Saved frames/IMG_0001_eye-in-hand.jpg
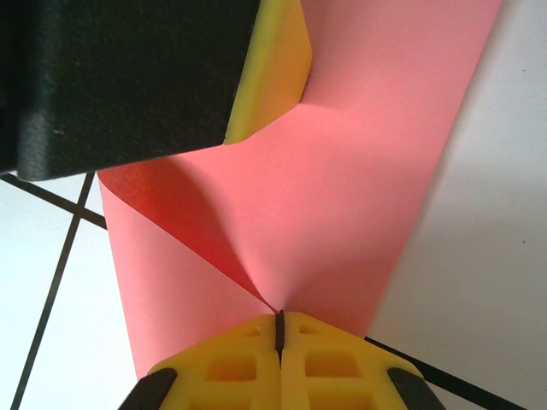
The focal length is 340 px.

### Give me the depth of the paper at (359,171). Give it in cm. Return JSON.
{"estimate_cm": 9.2}

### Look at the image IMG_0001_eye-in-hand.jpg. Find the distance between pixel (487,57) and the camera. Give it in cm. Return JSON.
{"estimate_cm": 8.4}

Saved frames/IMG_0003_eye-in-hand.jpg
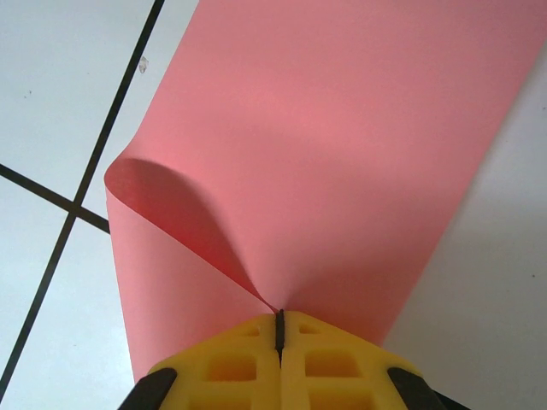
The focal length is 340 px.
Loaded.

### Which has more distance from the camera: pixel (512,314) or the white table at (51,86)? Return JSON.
{"estimate": "white table at (51,86)"}

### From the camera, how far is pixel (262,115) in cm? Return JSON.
{"estimate_cm": 10.3}

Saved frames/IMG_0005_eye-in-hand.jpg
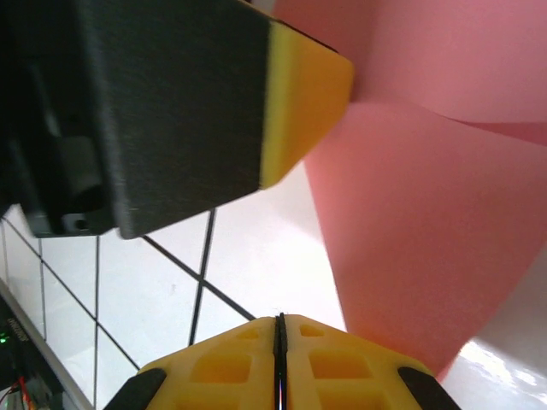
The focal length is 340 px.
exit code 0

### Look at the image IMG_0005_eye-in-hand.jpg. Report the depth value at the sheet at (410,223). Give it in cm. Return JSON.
{"estimate_cm": 9.9}

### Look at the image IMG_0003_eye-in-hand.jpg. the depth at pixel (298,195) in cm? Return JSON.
{"estimate_cm": 9.8}

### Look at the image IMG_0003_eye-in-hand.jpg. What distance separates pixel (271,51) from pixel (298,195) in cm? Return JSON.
{"estimate_cm": 4.6}

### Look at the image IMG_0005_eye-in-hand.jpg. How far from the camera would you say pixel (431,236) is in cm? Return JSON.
{"estimate_cm": 9.6}

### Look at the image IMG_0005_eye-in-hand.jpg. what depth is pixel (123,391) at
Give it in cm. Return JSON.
{"estimate_cm": 5.8}

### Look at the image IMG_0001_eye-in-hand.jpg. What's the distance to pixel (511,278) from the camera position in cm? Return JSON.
{"estimate_cm": 7.9}

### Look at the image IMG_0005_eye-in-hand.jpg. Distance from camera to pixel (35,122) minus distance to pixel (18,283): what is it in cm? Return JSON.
{"estimate_cm": -29.7}

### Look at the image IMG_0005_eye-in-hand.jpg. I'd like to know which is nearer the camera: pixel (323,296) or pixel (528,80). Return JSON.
{"estimate": "pixel (528,80)"}

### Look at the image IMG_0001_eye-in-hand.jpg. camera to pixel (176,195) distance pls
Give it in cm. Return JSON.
{"estimate_cm": 10.9}

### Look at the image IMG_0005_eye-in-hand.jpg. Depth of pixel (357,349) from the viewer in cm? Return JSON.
{"estimate_cm": 7.0}

